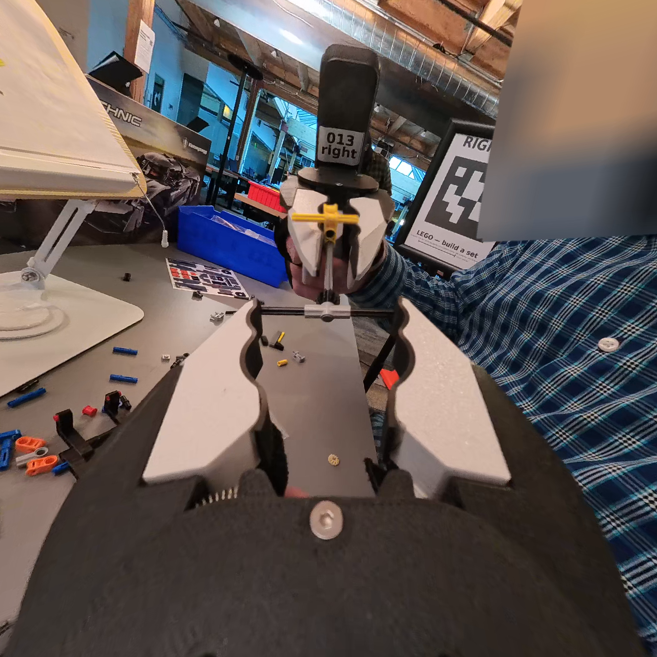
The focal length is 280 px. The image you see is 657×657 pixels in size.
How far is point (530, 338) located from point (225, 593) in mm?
290

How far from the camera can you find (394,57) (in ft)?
10.223

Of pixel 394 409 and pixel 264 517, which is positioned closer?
pixel 264 517

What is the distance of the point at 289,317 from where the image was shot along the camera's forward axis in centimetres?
59.7

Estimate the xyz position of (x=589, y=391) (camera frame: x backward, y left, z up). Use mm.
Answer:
(-190, -179, -43)

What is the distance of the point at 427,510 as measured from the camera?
0.165ft

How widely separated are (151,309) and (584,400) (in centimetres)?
51.1

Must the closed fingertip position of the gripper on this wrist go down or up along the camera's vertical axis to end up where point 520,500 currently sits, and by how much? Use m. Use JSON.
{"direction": "down", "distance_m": 0.050}

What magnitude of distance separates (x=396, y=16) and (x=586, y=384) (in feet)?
15.641

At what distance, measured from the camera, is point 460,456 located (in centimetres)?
6.3

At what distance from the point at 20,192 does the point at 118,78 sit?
9.010 feet

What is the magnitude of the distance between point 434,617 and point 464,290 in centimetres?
40.9

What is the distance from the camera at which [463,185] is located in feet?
2.086

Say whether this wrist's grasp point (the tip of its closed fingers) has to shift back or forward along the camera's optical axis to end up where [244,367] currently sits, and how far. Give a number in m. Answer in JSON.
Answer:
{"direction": "back", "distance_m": 0.062}

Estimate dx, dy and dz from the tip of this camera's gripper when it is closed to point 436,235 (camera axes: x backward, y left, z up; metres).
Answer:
(-0.533, -0.268, 0.214)

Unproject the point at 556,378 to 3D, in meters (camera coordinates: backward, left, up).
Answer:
(-0.210, -0.174, -0.038)

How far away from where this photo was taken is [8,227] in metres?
0.419

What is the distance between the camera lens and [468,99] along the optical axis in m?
3.266

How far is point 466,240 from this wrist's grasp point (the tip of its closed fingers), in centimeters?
62.6

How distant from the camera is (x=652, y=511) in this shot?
0.453 feet

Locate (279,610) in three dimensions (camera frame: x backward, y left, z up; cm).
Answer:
(-4.0, 0.7, -4.0)

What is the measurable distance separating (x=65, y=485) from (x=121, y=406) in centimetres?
7.6

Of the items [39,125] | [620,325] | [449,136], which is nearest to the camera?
[620,325]

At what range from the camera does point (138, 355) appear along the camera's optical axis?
329 millimetres

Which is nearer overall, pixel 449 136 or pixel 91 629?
pixel 91 629

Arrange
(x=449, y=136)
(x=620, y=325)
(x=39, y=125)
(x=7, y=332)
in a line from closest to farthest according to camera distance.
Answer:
(x=620, y=325), (x=39, y=125), (x=7, y=332), (x=449, y=136)

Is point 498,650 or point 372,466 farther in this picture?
point 372,466
